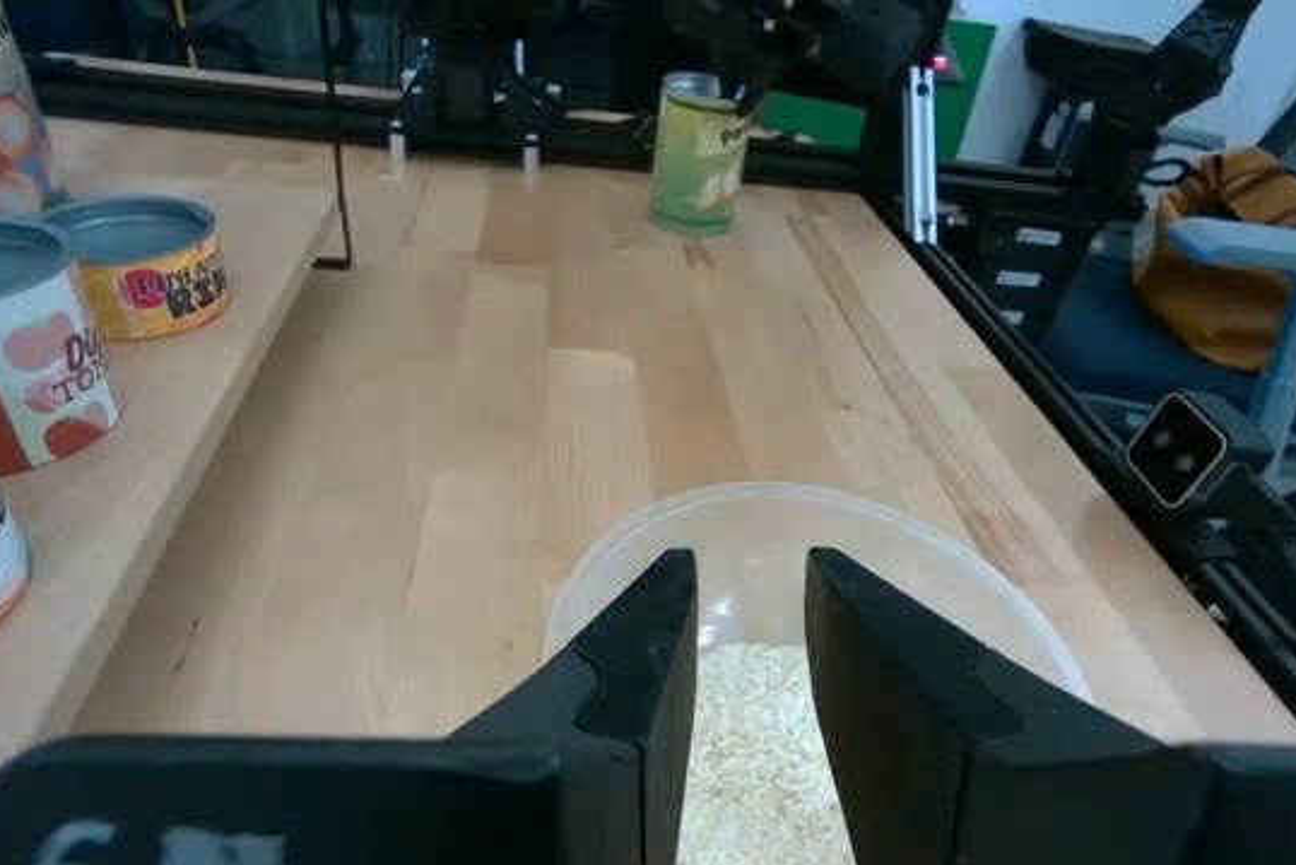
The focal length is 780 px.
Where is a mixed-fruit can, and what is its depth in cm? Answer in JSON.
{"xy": [702, 124], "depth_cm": 52.1}
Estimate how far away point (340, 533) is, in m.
0.29
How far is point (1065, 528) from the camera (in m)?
0.36
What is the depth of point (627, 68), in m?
1.00
